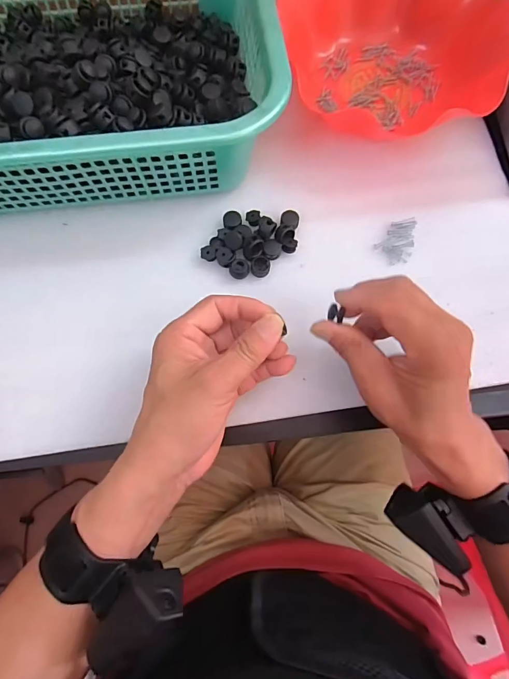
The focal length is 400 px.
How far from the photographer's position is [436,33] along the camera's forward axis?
40.9cm

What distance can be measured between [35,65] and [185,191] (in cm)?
14.9

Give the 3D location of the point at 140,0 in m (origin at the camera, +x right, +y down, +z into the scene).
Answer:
(-0.123, -0.364, 0.426)

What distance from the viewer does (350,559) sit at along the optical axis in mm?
396

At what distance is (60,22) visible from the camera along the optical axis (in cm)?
42.2

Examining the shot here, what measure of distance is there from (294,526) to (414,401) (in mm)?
234

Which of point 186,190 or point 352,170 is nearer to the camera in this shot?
point 186,190

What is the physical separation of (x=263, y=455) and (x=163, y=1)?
0.55m

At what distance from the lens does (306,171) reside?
398 millimetres

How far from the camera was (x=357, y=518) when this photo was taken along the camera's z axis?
1.447 feet

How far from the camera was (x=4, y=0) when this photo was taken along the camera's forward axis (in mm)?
415

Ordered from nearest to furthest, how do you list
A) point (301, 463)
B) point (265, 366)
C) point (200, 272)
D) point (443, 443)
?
point (443, 443) < point (265, 366) < point (200, 272) < point (301, 463)

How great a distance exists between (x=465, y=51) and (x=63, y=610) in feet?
1.92

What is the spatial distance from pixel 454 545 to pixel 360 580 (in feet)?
0.44

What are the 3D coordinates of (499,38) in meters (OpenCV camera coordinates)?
(0.235, -0.290, 0.380)

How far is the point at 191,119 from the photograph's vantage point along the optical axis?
0.32m

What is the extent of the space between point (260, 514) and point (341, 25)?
525mm

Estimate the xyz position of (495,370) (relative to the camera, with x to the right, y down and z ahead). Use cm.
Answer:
(20.0, 2.6, 32.8)

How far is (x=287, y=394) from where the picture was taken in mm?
328

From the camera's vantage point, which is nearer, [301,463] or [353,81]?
[353,81]

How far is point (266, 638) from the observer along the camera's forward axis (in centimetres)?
27.2

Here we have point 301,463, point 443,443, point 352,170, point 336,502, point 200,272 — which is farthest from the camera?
point 301,463

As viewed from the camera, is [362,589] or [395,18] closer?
[362,589]
